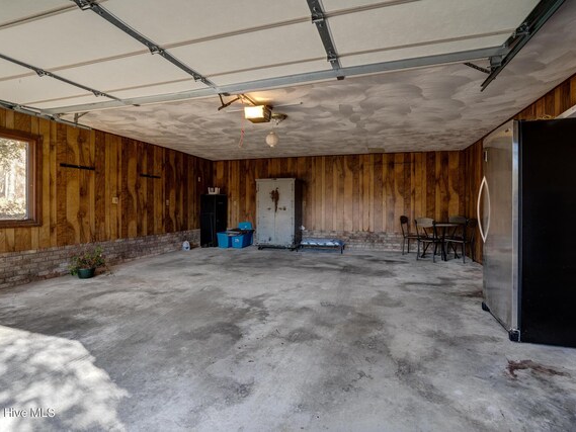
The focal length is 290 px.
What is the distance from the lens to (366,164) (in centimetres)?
778

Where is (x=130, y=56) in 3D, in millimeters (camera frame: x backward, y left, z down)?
(-2574, 1392, -1411)

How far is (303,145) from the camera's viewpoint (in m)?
6.76

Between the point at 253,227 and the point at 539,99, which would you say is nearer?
the point at 539,99

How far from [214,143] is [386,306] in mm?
4954

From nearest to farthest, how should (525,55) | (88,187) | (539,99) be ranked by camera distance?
(525,55)
(539,99)
(88,187)

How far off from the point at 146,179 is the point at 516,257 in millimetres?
6617

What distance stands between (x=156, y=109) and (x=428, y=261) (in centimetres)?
582

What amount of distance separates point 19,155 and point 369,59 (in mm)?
5012

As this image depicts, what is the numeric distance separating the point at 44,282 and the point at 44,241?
0.65m

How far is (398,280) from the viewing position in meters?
4.54

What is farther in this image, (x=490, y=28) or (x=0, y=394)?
(x=490, y=28)

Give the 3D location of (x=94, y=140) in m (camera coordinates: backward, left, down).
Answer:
(-5.35, 3.54, -1.39)

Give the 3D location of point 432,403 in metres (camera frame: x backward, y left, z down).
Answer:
(-1.71, -0.85, 1.10)

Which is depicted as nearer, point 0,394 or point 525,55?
point 0,394

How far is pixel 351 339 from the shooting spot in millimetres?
2520

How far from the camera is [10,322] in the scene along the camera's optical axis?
2.85 m

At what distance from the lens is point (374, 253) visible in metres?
7.18

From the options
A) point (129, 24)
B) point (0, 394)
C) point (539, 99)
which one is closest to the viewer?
point (0, 394)

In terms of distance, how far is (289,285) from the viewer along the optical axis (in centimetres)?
421

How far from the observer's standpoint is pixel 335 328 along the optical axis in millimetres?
2747

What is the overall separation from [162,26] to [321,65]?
139 cm

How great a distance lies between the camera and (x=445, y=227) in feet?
21.1
